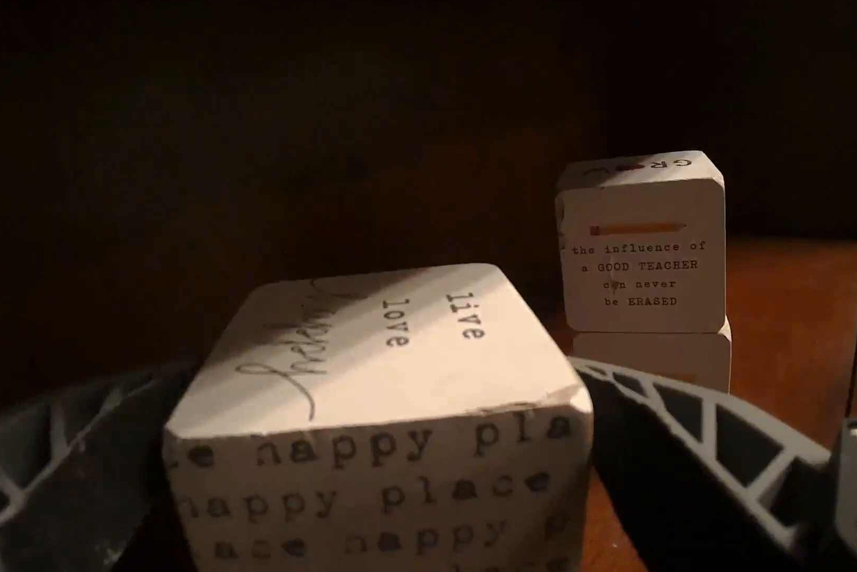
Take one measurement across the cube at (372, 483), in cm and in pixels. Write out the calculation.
Real size ≈ 6.6 cm
Opposite edges: (176, 503), (588, 463)
Size in the image = √((588 − 176)² + (503 − 463)²) = 414 px
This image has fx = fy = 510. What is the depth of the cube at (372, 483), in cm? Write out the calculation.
Distance from the camera = focal length × real size / size in the image = 510 × 6.6 / 414 = 8.1 cm
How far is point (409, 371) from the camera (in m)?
0.088
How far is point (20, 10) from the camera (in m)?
0.214
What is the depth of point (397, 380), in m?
0.086
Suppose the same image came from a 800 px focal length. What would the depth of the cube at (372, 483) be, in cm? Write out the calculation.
Distance from the camera = focal length × real size / size in the image = 800 × 6.6 / 414 = 12.8 cm
